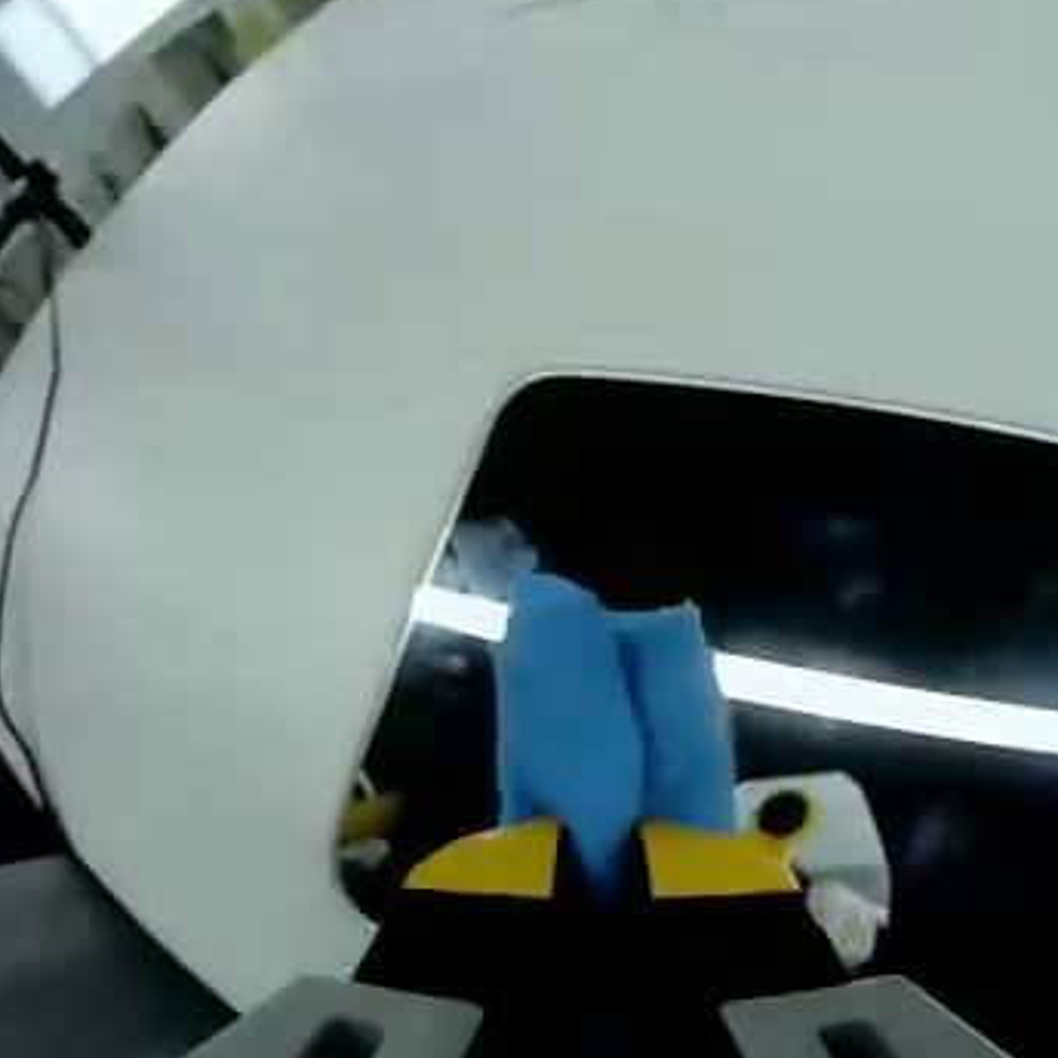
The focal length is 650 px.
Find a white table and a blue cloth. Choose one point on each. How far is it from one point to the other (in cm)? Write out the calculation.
White table: at (841, 182), depth ~ 19.3 cm
Blue cloth: at (607, 715), depth ~ 11.1 cm
Difference across the image ~ 18.2 cm
Depth difference = 19.3 - 11.1 = 8.2 cm
Distance = sqrt(difference across the image**2 + depth difference**2) = sqrt(18.2**2 + 8.2**2) = 20.0 cm
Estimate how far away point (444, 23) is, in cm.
41.4
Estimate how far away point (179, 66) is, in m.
2.959
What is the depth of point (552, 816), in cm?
10.3
